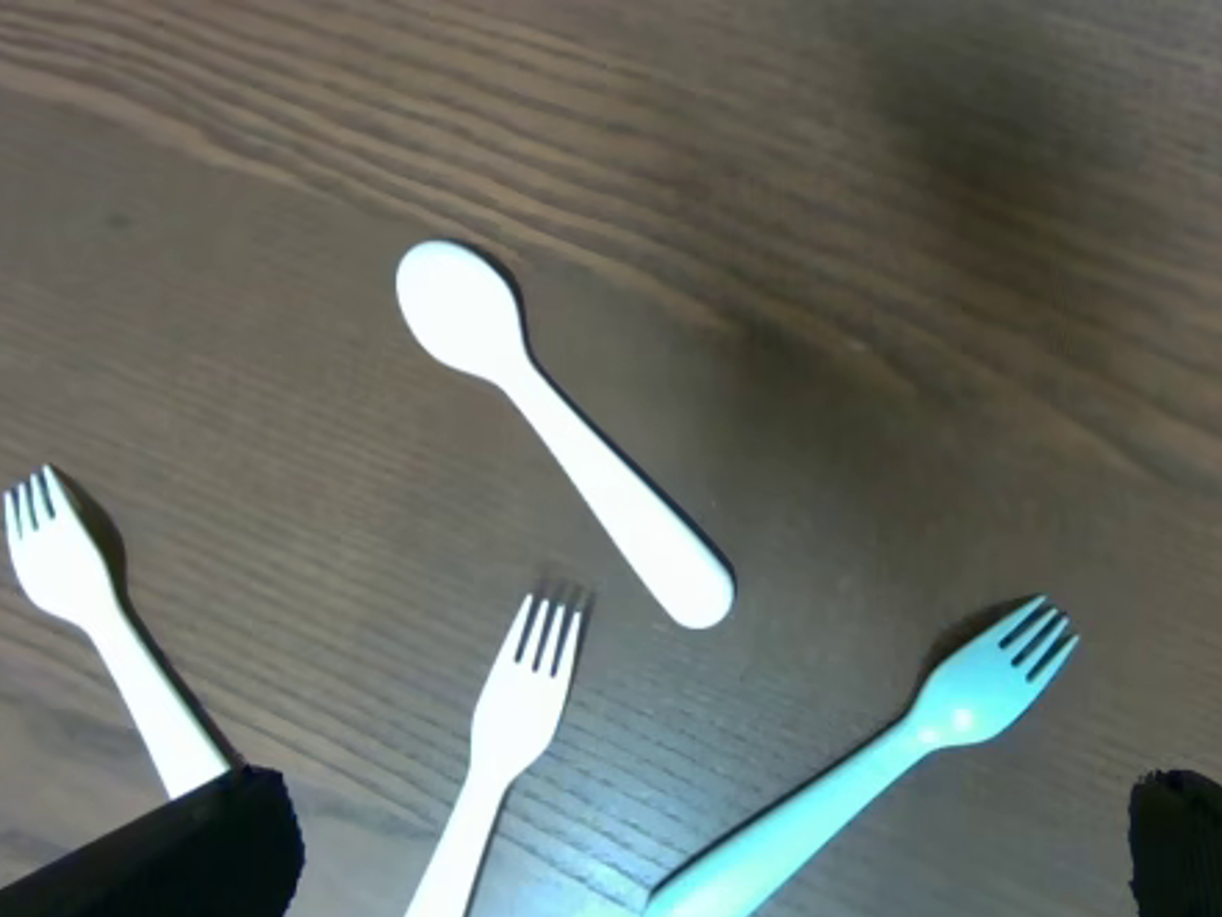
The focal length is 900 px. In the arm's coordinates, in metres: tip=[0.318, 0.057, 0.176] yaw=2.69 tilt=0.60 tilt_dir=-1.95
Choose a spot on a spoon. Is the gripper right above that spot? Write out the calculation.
Spoon: pixel (458, 303)
Going straight down, the gripper lands at: (725, 694)
Gap right in the picture ≈ -0.088 m
Gap up in the picture ≈ 0.125 m
Picture right, in the arm's axes = (cos(yaw), sin(yaw)) = (cos(2.69), sin(2.69)) = (-0.900, 0.436)
Picture up, in the arm's axes = (-sin(yaw), cos(yaw)) = (-0.436, -0.900)
Move = gap right · picture right + gap up · picture up = -0.088 · (-0.900, 0.436) + 0.125 · (-0.436, -0.900) = (0.025, -0.151) m
New position = tip + move = (0.318, 0.057) + (0.025, -0.151) = (0.343, -0.094) m
Distance to move = √(0.025² + (-0.151)²) = 0.153 m
Lined up (within 0.02 m)? 0.153 ≥ 0.02, so no
